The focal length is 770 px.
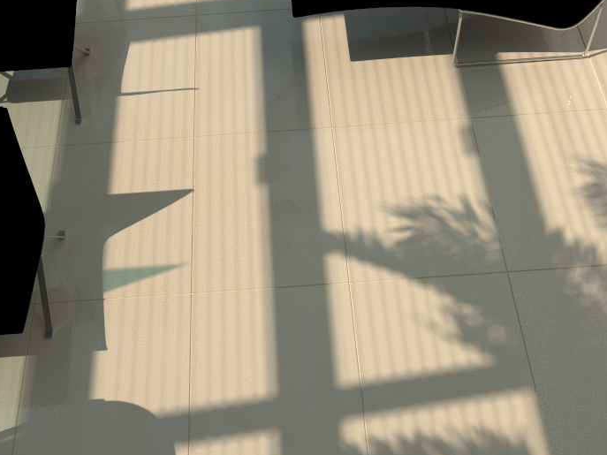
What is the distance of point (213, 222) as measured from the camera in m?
4.30

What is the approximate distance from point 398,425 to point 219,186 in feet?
5.77

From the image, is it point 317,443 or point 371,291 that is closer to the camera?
point 317,443

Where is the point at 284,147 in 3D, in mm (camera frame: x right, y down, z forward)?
(-109, -458, 4644)

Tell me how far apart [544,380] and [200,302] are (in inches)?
68.9

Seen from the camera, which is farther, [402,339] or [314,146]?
[314,146]

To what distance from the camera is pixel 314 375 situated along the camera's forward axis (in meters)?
3.66

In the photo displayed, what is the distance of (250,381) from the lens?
3.65m

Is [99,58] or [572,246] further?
[99,58]

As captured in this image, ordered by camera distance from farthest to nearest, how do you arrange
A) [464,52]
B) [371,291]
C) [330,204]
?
[464,52]
[330,204]
[371,291]

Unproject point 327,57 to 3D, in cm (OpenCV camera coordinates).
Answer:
(15, -105, 513)

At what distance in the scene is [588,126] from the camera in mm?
4668

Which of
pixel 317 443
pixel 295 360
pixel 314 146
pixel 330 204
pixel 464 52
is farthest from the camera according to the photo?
pixel 464 52

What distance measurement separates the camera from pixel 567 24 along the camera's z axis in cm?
485

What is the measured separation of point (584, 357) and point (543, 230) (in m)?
0.79

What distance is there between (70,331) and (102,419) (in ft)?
1.78

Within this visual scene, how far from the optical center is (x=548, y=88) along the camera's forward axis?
4.89 meters

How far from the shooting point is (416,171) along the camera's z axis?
177 inches

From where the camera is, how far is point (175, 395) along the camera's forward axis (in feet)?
11.9

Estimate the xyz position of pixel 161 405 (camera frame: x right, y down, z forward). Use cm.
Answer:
(-68, 84, 358)

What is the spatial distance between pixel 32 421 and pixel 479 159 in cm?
281

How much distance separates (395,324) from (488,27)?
238 cm

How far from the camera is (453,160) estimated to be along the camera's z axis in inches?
178
